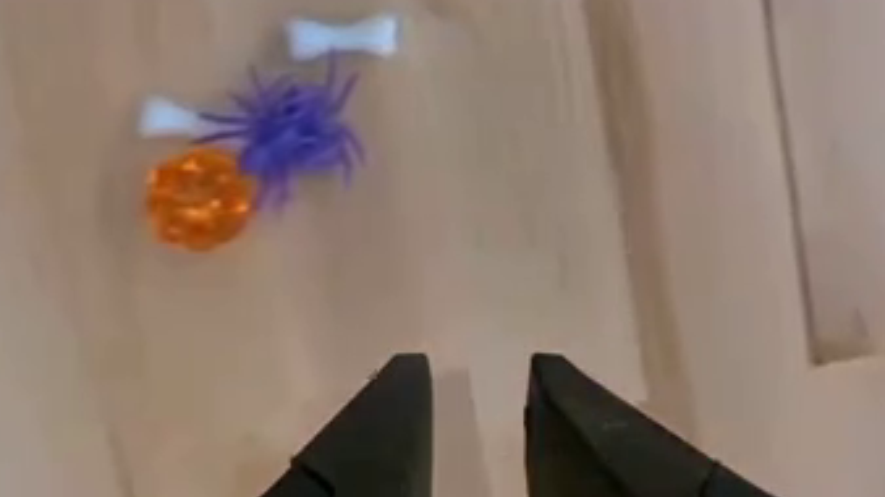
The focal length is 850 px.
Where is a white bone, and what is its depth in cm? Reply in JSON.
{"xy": [370, 37], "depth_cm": 19.6}
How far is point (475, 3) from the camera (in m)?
0.199
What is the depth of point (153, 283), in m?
0.202
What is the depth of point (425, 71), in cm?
20.0
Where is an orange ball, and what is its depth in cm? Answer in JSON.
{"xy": [200, 189], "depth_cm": 19.1}
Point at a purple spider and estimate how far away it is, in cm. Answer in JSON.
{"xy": [289, 129], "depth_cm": 19.5}
